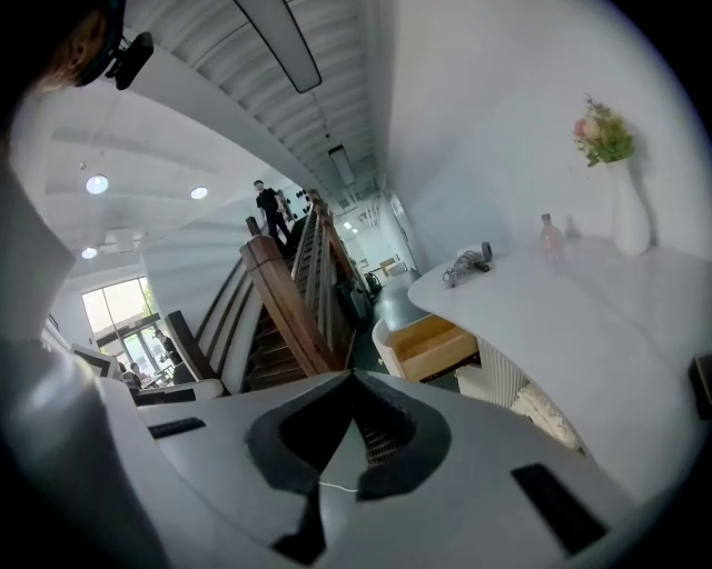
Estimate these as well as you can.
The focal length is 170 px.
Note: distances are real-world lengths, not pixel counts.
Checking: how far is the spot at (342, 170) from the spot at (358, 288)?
~5.8ft
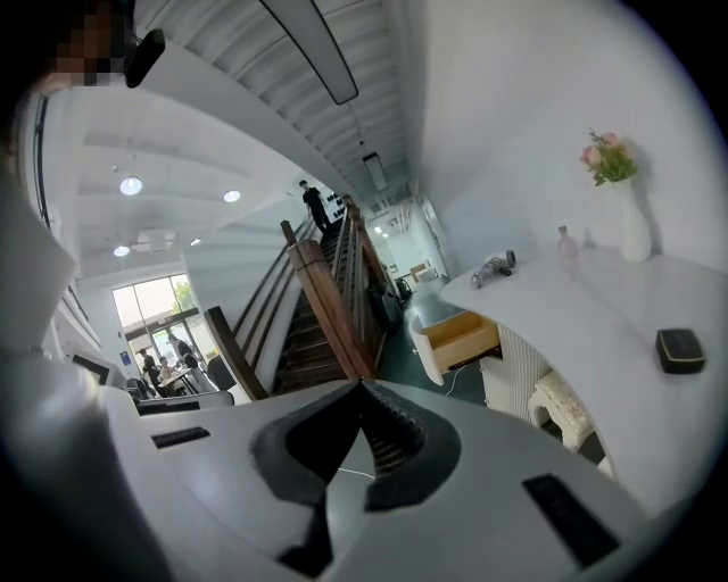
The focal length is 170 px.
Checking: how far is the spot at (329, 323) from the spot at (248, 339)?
~4.5ft
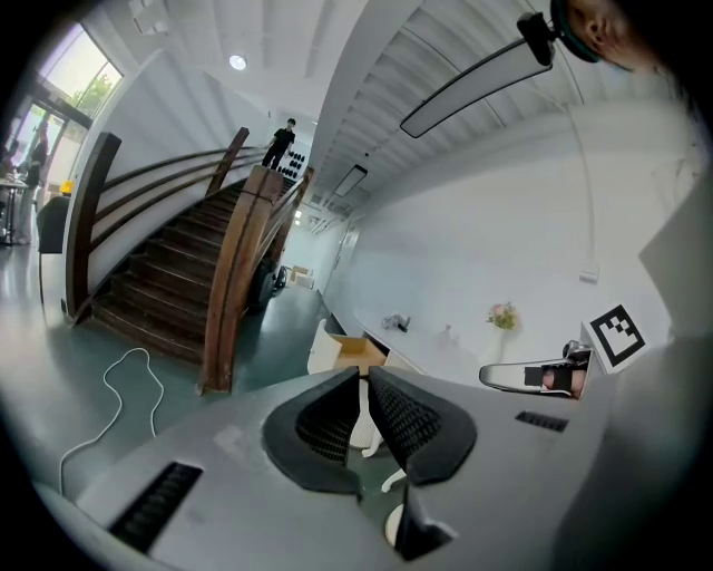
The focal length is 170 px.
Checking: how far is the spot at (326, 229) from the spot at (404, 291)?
~14.5ft
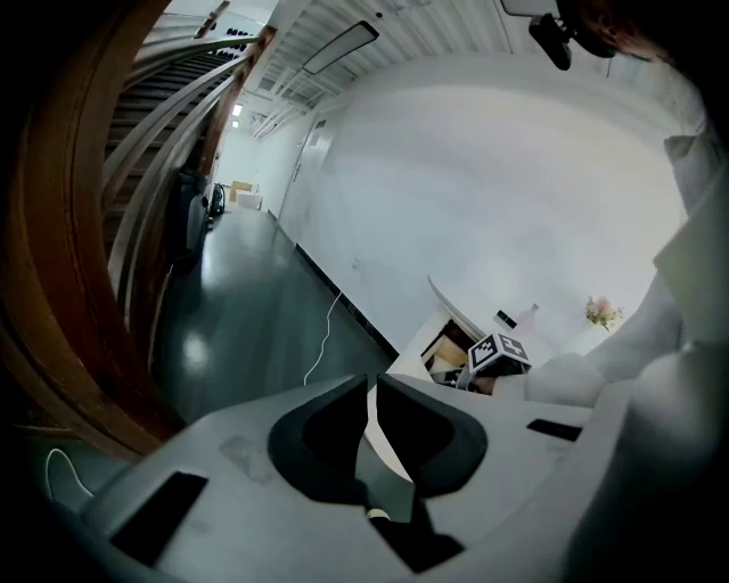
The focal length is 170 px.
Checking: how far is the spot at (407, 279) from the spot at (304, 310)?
~2.6ft
